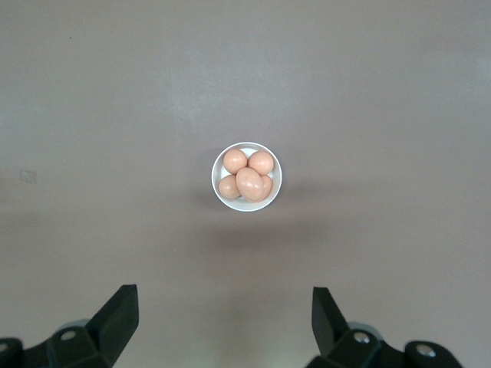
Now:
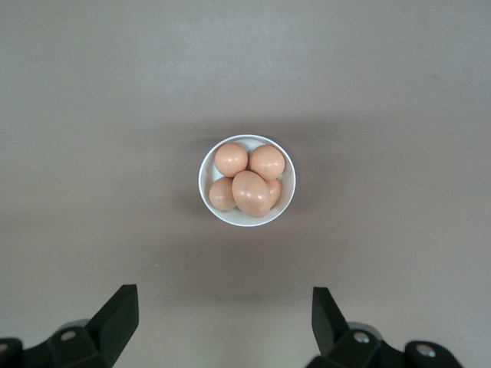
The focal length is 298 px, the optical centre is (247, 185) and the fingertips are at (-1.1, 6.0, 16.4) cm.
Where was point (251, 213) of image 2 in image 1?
[250, 197]
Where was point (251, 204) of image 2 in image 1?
[250, 190]
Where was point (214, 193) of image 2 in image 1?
[222, 185]
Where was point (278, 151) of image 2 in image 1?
[269, 154]
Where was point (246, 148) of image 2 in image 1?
[246, 154]
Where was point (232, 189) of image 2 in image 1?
[236, 182]
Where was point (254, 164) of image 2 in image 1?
[251, 163]
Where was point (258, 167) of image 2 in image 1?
[254, 165]
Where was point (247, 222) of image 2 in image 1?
[247, 207]
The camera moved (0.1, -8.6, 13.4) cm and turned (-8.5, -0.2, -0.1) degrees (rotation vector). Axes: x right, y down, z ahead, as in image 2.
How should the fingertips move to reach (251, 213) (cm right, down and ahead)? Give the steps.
In image 1: (250, 197)
Lens distortion: small
Corrected for the turn = (250, 197) rotated by (8.5, 0.2, 0.1) degrees = (251, 153)
Shift in y = 153 - 213 = -60 px
Pixels from centre = 153 - 185 = -32 px
Depth = (focal length * move down - pixels from centre * move ahead) / shift = (298 * (-8.6) - (-32) * 13.4) / (-60) = (-2562.8 - (-428.8)) / (-60) = -2134 / (-60) = 35.6 cm
Right of the camera = (x - centre x) * depth / focal length = (251 - 247) * 35.6 / 298 = 0.5 cm
Down from the camera = (y - centre y) * depth / focal length = (213 - 185) * 35.6 / 298 = 3.3 cm
Offset = (right, down, depth) - fingertips = (0.5, 3.3, 35.6) - (-1.1, 6.0, 16.4) = (1.6, -2.7, 19.2) cm
Between the fingers? no
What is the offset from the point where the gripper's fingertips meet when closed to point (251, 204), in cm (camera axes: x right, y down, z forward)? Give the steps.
In image 1: (250, 190)
Lens distortion: small
Corrected for the turn = (250, 190) rotated by (8.5, 0.2, 0.1) degrees = (251, 146)
Shift in y = 146 - 204 = -58 px
Pixels from centre = 146 - 185 = -39 px
Depth = (focal length * move down - pixels from centre * move ahead) / shift = (298 * (-8.6) - (-39) * 13.4) / (-58) = (-2562.8 - (-522.6)) / (-58) = -2040.2 / (-58) = 35.2 cm
Right of the camera = (x - centre x) * depth / focal length = (251 - 247) * 35.2 / 298 = 0.5 cm
Down from the camera = (y - centre y) * depth / focal length = (204 - 185) * 35.2 / 298 = 2.2 cm
Offset = (right, down, depth) - fingertips = (0.5, 2.2, 35.2) - (-1.1, 6.0, 16.4) = (1.6, -3.8, 18.8) cm
Between the fingers? no
